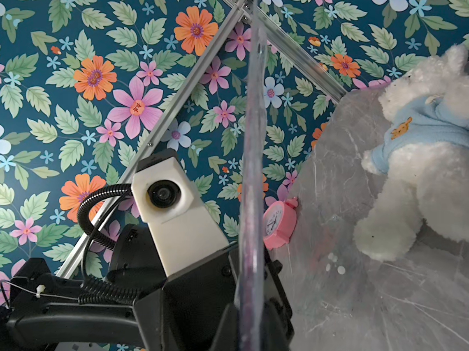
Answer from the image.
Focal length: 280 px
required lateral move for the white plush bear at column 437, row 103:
Right.
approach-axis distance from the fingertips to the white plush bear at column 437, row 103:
0.303 meters.
